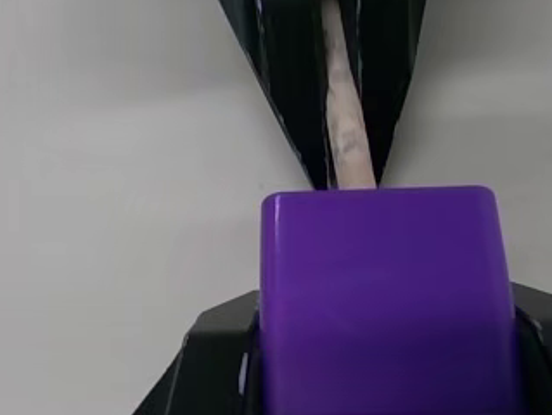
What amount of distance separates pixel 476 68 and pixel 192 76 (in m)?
0.048

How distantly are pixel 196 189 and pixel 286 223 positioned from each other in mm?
36

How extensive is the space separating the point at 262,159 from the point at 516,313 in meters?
0.050

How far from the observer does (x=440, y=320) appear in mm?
71

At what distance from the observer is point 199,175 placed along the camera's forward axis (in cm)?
11.1

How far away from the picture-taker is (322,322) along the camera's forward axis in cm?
7.2

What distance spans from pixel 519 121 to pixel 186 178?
0.181 ft

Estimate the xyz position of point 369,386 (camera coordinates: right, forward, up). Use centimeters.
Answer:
(1.0, 6.8, -1.8)

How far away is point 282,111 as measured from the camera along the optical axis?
0.097 meters

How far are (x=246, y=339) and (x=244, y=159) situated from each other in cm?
4.4

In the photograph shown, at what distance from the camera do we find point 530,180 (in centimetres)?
10.6

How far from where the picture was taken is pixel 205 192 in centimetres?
11.0

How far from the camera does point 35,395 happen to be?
99 mm

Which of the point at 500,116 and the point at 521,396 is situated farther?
the point at 500,116

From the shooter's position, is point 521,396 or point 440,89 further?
point 440,89

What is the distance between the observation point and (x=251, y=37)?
0.095 m

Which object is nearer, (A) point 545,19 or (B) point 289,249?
(B) point 289,249

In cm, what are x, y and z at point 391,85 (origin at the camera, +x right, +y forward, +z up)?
(1.7, 9.7, 1.7)

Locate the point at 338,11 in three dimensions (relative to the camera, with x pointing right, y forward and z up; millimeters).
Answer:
(9, 101, 28)

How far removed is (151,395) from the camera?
6.9 cm
